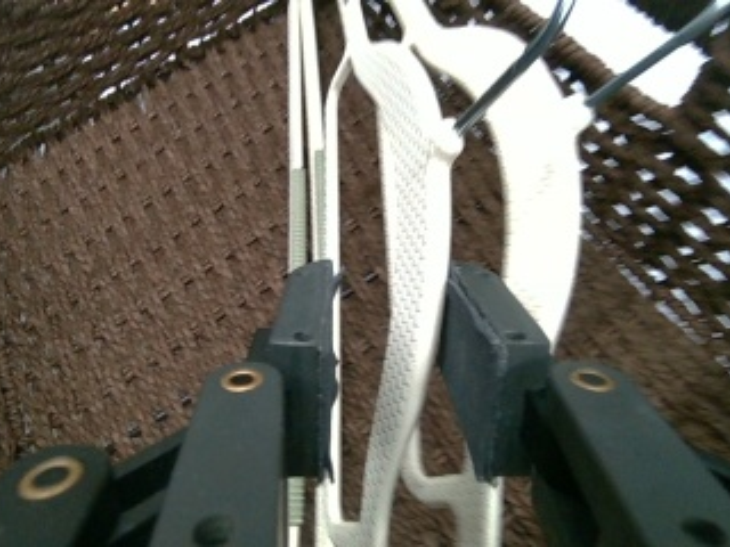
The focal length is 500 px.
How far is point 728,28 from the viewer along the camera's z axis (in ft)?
0.425

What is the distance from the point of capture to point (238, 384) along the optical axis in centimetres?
7.0

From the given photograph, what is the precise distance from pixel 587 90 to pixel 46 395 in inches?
9.99

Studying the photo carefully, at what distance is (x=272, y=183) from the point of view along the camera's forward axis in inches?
9.60

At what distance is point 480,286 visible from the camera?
0.093 metres

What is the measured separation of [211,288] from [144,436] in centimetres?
6.9

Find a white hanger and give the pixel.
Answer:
(414, 229)

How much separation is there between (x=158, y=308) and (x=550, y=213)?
0.180 m

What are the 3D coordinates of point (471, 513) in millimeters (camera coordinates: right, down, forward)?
(19, 44, 92)

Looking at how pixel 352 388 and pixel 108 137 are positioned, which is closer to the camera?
pixel 352 388

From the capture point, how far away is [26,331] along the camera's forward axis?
223 mm

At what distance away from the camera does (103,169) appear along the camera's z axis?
0.256m

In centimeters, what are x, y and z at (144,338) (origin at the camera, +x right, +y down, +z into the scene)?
(-10.0, 2.9, 21.8)

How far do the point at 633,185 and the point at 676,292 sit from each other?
0.157 ft

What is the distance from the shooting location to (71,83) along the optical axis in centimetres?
25.3

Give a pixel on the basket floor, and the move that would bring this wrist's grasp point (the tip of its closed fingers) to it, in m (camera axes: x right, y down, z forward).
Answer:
(117, 229), offset (-0.129, -0.029, 0.128)

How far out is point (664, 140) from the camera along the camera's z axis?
0.164 m

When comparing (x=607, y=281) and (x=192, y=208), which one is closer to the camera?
(x=607, y=281)

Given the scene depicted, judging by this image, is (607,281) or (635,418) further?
(607,281)
